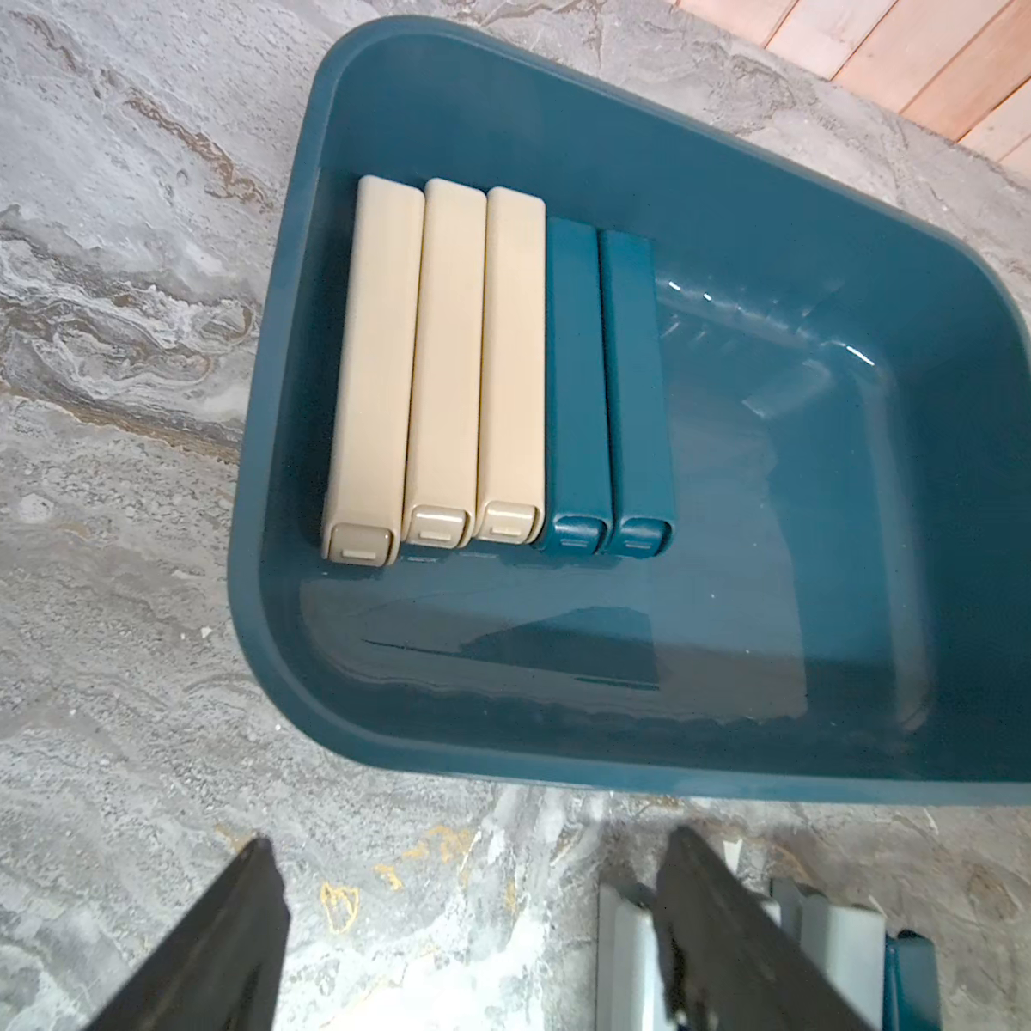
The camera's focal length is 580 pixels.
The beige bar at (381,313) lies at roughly 216mm from the camera.
